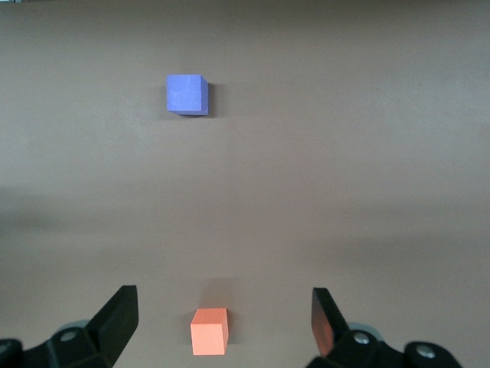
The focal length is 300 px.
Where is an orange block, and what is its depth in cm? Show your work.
Position in the image: (209, 331)
Edges: (191, 331), (228, 331)
Size in the image = 228 − 191 = 37 px
True size ≈ 7.3 cm
Depth = focal length × true size ÷ size in the image = 300 × 7.3 ÷ 37 = 59.2 cm
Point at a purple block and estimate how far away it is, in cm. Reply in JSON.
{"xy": [187, 93], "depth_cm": 49.8}
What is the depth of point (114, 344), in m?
0.124
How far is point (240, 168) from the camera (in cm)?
56.8
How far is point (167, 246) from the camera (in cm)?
59.6
